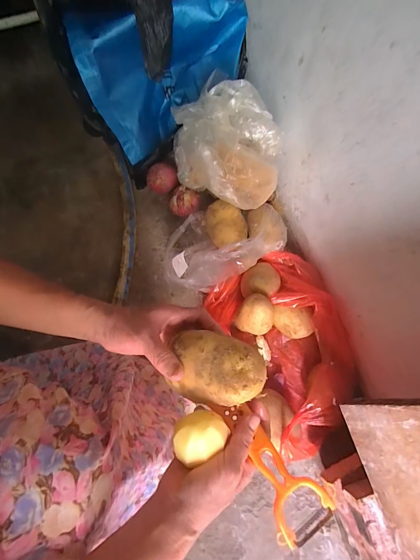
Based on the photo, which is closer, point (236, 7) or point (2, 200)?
point (236, 7)

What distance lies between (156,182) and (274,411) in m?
0.563

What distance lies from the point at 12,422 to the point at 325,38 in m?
0.675

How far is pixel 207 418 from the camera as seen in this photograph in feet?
1.001

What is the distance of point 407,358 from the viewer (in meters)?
0.503

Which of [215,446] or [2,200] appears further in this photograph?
[2,200]

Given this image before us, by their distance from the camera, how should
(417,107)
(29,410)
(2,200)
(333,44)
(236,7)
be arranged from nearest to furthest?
(29,410) < (417,107) < (333,44) < (236,7) < (2,200)

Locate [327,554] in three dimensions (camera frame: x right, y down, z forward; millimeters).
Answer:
(212, 501, 579)

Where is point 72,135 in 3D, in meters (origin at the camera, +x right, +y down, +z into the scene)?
(-0.351, -0.368, 0.719)

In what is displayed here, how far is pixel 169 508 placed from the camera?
28.8 centimetres

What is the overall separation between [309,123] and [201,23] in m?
0.313

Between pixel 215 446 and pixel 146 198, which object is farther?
pixel 146 198

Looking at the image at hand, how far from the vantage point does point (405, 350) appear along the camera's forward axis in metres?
0.505

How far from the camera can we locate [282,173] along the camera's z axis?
0.706m

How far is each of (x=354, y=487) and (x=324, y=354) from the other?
20.8 centimetres

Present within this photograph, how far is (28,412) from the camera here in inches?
12.31

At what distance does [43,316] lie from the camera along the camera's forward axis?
1.126ft

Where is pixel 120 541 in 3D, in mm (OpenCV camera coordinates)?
(-83, 237, 275)

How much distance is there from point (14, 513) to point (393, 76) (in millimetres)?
626

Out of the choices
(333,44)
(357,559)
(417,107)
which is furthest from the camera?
(357,559)

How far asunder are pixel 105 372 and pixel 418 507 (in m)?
0.468

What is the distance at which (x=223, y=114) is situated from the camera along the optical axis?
1.769 feet

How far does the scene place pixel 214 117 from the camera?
1.786ft
